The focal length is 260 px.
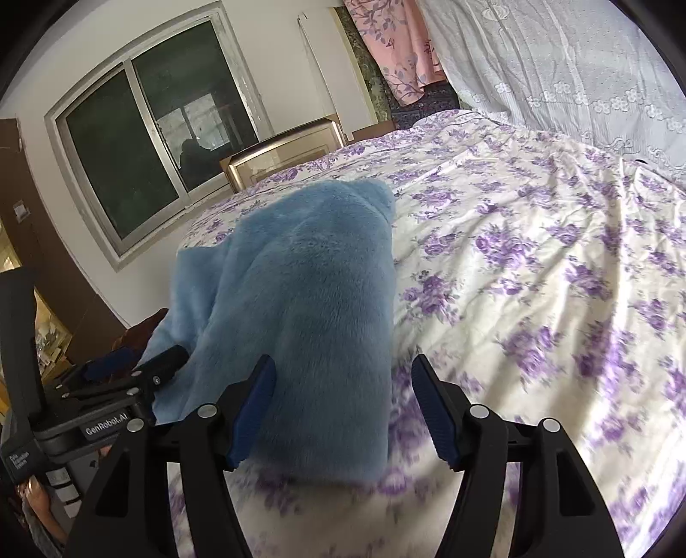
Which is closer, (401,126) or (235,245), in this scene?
(235,245)

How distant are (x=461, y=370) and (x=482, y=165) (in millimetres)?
411

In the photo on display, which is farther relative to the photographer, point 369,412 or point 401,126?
point 401,126

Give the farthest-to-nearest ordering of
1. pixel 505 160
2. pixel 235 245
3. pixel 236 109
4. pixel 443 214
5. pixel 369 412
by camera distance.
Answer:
pixel 236 109 > pixel 505 160 > pixel 443 214 > pixel 235 245 > pixel 369 412

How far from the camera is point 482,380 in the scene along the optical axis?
0.143 meters

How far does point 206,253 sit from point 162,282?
145.2 cm

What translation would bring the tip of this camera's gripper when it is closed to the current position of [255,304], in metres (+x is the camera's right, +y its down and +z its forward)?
(-0.053, -0.029, 0.018)

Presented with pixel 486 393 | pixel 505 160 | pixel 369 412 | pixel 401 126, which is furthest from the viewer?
pixel 401 126

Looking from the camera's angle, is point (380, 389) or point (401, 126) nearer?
point (380, 389)

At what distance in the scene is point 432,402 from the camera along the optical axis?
0.086 meters

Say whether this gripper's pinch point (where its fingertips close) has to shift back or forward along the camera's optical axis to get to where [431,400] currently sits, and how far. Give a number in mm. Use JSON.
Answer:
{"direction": "back", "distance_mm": 42}

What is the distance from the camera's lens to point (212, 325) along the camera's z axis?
14.8cm

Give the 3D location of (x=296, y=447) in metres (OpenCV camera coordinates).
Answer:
(-0.022, 0.069, 0.101)

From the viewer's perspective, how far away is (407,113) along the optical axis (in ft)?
3.722

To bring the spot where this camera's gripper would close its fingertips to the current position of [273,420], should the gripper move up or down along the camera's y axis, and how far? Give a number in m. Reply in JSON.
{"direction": "down", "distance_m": 0.022}

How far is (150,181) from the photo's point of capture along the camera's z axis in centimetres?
107.6

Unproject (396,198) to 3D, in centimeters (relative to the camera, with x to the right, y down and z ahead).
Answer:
(7.6, -13.8, 36.9)

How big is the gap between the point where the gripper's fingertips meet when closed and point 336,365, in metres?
0.011

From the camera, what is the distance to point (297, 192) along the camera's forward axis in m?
0.211

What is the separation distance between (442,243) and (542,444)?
23.5 centimetres

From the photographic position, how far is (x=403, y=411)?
147 mm

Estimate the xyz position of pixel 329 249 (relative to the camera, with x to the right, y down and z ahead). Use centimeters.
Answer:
(-1.0, -2.7, 16.7)

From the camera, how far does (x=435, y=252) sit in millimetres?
253

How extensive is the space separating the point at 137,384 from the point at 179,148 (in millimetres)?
1502

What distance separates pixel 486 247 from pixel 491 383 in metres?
0.144

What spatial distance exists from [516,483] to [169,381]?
0.681 feet

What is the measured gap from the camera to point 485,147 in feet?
1.548
